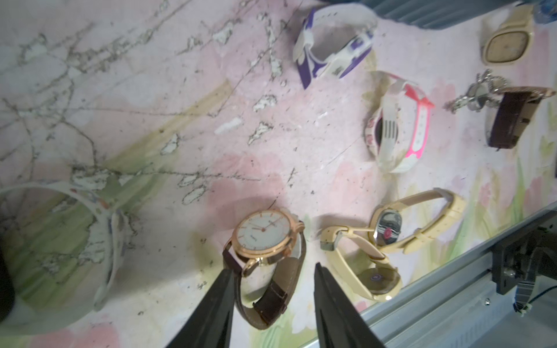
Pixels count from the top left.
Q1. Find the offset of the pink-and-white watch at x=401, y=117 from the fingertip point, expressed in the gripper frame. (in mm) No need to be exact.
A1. 95 mm right, 55 mm up, 84 mm forward.

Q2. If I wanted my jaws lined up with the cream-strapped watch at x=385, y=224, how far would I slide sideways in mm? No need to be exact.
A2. 103 mm right.

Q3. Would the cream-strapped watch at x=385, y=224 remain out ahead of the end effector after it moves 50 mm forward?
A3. Yes.

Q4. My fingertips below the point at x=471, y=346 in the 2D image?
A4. No.

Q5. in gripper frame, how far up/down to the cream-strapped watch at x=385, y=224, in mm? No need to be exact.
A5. 35 mm down.

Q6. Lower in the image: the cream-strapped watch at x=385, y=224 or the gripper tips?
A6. The gripper tips.

